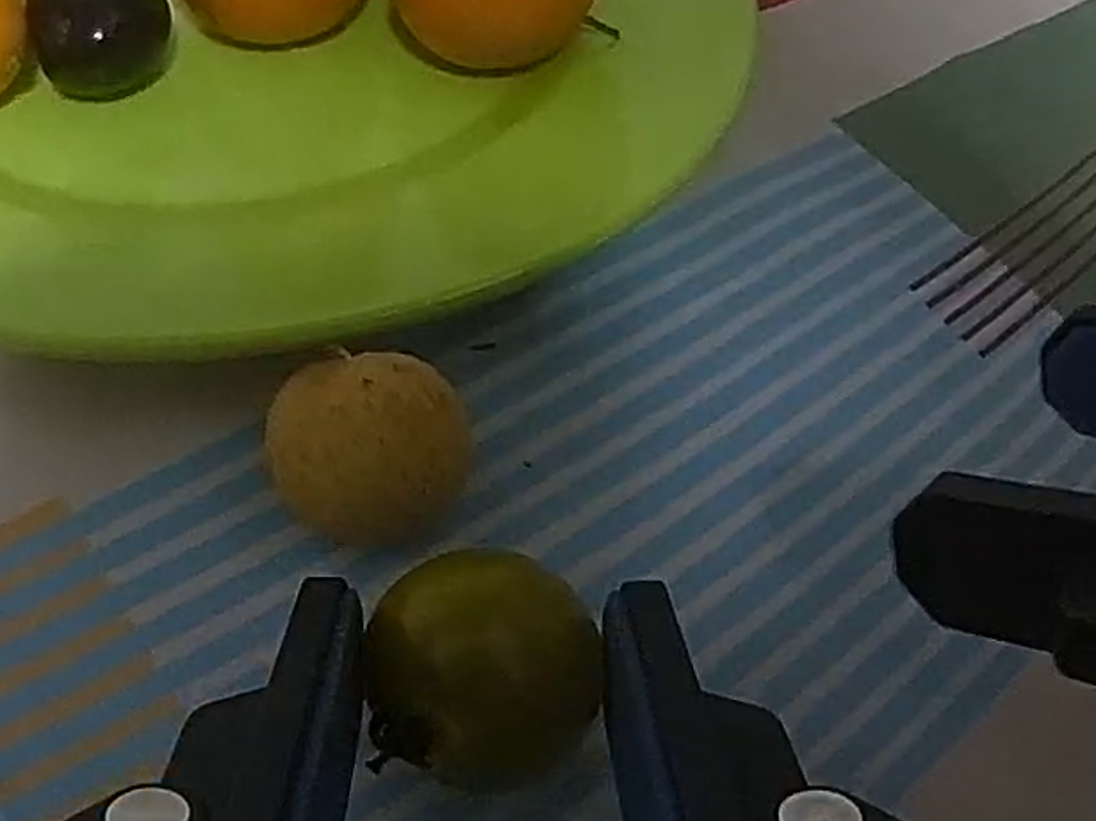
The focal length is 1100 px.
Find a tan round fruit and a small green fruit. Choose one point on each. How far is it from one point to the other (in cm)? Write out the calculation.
Tan round fruit: pixel (366, 449), depth ~ 13.5 cm
Small green fruit: pixel (478, 690), depth ~ 11.2 cm
Gap across the image ~ 2.7 cm
Depth gap = 13.5 - 11.2 = 2.3 cm
Total distance = sqrt(gap across the image**2 + depth gap**2) = sqrt(2.7**2 + 2.3**2) = 3.5 cm
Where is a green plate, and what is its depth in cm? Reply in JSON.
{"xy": [229, 303], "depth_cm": 15.2}
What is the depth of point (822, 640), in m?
0.145
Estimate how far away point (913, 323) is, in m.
0.186
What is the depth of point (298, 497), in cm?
13.8
